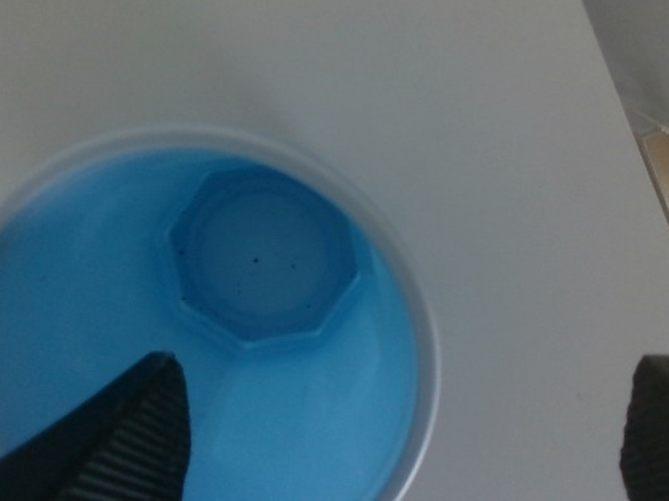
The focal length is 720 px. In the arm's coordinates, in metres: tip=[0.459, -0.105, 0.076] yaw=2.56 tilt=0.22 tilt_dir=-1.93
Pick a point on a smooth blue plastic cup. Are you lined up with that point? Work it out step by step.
Smooth blue plastic cup: at (187, 244)
Going straight down, the gripper lands at: (409, 296)
Offset right in the image ≈ -0.057 m
Offset up in the image ≈ 0.013 m
Image right, in the arm's axes = (cos(yaw), sin(yaw)) = (cos(2.56), sin(2.56)) = (-0.836, 0.549)
Image up, in the arm's axes = (-sin(yaw), cos(yaw)) = (-0.549, -0.836)
Move = offset right · image right + offset up · image up = -0.057 · (-0.836, 0.549) + 0.013 · (-0.549, -0.836) = (0.041, -0.042) m
New position = tip + move = (0.459, -0.105) + (0.041, -0.042) = (0.500, -0.147) m
Length of the move = √(0.041² + (-0.042)²) = 0.059 m
Lined up (within 0.02 m)? 0.059 ≥ 0.02, so no
